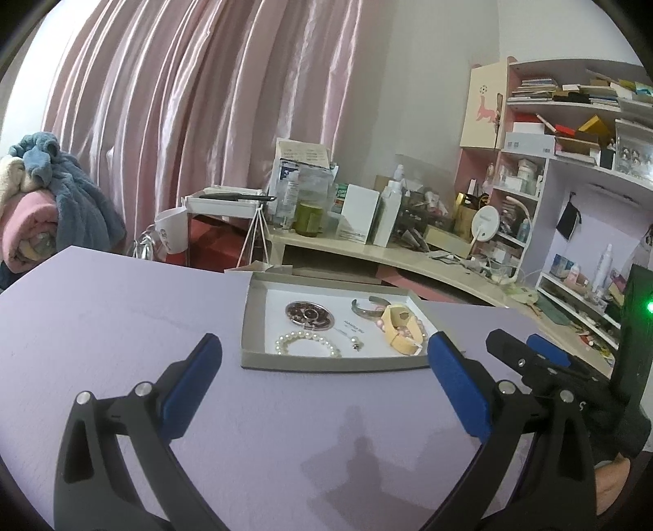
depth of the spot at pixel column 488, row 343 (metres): 0.15
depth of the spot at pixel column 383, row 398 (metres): 0.24
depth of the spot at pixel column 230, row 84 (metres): 0.77
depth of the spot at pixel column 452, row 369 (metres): 0.08
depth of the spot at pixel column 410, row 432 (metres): 0.20
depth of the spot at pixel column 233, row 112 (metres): 0.79
